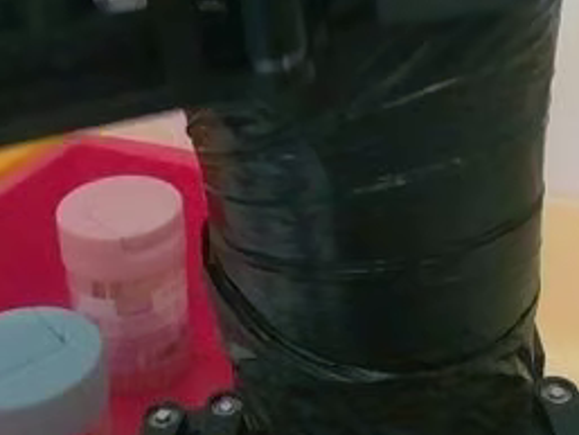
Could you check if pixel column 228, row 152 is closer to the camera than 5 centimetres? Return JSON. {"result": false}
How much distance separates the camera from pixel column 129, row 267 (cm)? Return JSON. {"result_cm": 34.9}
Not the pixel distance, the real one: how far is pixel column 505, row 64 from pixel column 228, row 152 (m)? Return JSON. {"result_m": 0.036}
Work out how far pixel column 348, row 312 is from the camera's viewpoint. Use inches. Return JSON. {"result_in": 4.8}
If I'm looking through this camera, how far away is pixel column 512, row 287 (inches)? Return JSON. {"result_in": 5.0}
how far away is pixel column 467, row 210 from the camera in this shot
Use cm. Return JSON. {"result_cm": 11.4}
